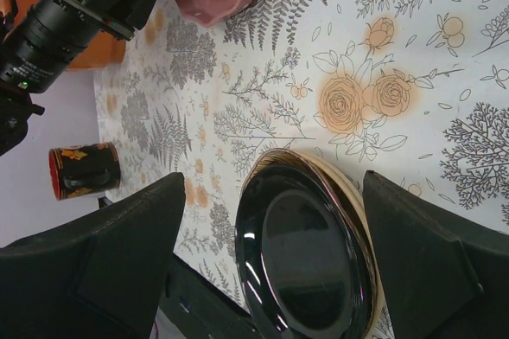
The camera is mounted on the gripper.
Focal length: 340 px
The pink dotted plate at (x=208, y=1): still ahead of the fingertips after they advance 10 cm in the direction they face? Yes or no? Yes
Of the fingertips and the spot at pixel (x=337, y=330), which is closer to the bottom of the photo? The spot at pixel (x=337, y=330)
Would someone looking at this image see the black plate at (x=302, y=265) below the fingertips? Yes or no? Yes
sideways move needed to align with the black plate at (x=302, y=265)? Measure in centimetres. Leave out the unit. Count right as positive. 2.1
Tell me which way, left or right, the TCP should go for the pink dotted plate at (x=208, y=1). left
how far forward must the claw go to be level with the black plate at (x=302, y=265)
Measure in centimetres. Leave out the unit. 0.8
